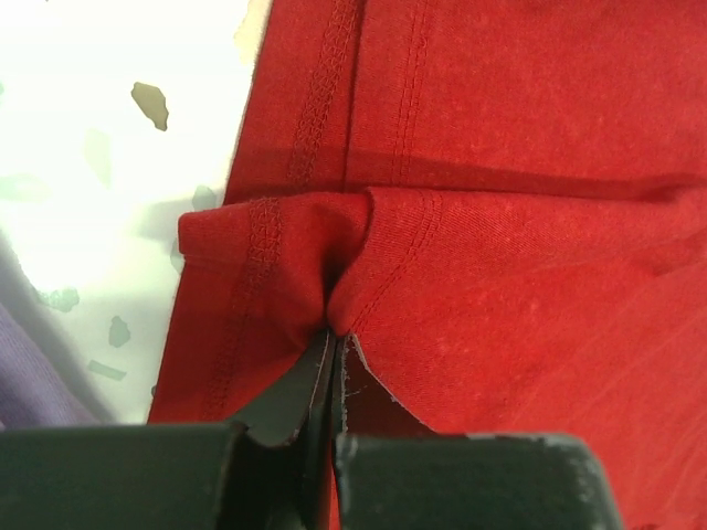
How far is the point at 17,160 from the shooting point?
0.103m

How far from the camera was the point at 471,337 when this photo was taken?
175 millimetres

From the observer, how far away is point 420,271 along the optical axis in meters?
0.140

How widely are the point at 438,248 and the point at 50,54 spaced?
0.113 metres

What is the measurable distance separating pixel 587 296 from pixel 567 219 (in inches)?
2.44

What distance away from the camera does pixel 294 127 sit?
0.412 feet

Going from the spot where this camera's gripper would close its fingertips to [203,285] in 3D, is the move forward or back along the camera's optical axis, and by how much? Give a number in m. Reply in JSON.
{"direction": "back", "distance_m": 0.018}

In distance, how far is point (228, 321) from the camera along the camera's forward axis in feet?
0.445

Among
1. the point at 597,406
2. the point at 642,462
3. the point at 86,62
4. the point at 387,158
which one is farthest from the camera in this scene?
the point at 642,462

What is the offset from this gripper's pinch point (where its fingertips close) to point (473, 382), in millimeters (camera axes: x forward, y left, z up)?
(37, -57, -25)

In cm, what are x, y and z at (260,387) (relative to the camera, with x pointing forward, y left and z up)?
(14.6, 3.4, -4.0)

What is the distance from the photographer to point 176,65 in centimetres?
11.1

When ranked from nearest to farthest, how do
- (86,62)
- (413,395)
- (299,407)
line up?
(299,407)
(86,62)
(413,395)

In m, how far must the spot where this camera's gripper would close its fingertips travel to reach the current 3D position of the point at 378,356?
0.020

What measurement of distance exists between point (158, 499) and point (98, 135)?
0.107 m

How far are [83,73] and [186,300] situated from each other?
65mm

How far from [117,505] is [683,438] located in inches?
14.80

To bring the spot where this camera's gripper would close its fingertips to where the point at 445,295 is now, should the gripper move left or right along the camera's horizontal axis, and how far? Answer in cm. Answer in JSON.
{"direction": "right", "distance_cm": 4.0}

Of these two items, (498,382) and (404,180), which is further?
(498,382)

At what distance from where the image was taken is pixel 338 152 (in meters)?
0.131

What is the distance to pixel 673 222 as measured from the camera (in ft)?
0.611

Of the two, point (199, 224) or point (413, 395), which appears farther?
point (413, 395)

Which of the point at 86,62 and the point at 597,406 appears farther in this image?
the point at 597,406

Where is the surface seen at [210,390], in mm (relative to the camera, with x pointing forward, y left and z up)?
(141, 49, -40)

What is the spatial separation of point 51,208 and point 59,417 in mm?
55

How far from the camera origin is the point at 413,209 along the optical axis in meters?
0.131

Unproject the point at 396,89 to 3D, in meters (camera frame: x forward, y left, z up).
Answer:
(0.130, -0.011, 0.054)
